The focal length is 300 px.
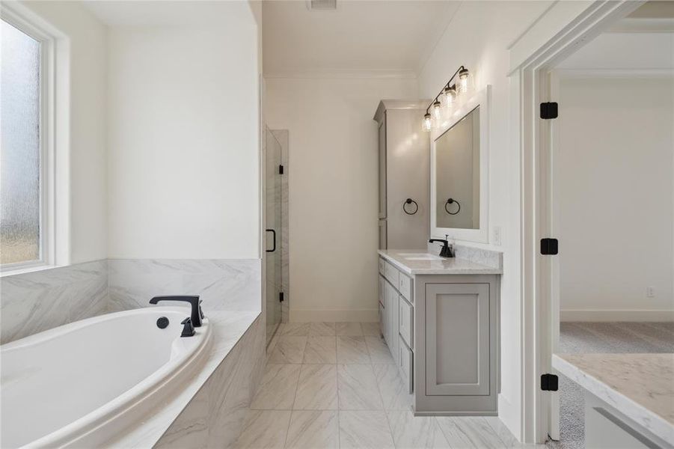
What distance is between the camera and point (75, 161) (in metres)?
1.85

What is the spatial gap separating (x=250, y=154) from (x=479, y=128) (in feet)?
5.20

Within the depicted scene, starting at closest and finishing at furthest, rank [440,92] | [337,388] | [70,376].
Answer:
[70,376] → [337,388] → [440,92]

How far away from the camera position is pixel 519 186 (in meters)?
1.55

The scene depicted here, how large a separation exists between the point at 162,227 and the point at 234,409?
132cm

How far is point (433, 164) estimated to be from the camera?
291 cm

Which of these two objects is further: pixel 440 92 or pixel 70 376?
pixel 440 92

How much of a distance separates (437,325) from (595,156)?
2.98m

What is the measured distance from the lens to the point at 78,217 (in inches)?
73.7

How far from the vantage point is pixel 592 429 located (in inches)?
21.1

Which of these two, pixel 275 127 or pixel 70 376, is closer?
pixel 70 376

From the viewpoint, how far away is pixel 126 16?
198 centimetres

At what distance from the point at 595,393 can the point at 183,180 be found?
229 cm

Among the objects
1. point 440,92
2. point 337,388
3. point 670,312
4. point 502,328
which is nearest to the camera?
point 502,328

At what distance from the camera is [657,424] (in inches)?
15.8

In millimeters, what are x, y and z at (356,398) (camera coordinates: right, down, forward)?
(127, 1140, 1946)

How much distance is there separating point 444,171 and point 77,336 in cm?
275

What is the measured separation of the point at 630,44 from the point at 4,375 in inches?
184

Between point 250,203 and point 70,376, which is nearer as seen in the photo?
point 70,376

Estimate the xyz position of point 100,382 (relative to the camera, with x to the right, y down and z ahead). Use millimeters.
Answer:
(-1202, 805, 1511)

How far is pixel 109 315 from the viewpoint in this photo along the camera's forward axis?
1718mm

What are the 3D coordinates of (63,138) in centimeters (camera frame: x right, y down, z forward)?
(-165, -52, 179)

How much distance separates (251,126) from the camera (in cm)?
210
